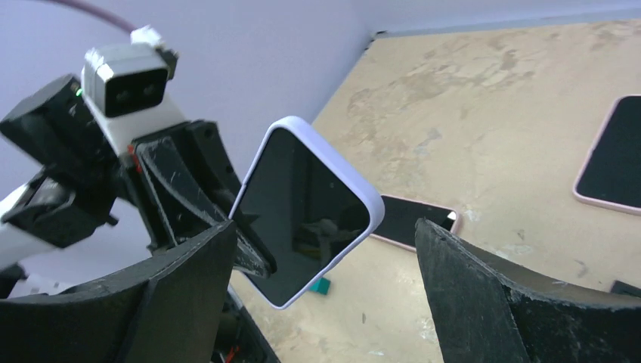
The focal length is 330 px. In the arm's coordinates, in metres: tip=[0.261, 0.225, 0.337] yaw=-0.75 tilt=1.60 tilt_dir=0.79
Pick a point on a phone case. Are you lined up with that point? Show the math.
Phone case: at (404, 246)
Spot straight below the gripper: below the picture
Error right in the picture ≈ -0.072 m
Error up in the picture ≈ 0.195 m
Picture right, in the arm's axes = (cos(yaw), sin(yaw)) = (cos(-0.75), sin(-0.75)) = (0.732, -0.682)
Picture up, in the arm's axes = (-sin(yaw), cos(yaw)) = (0.682, 0.732)
Move = error right * picture right + error up * picture up = -0.072 * (0.732, -0.682) + 0.195 * (0.682, 0.732) = (0.080, 0.192) m
Target = tip + move = (0.261, 0.225) + (0.080, 0.192) = (0.341, 0.417) m
Length of the move = sqrt(0.080^2 + 0.192^2) = 0.208 m
Lined up (within 0.02 m)? 0.208 >= 0.02, so no
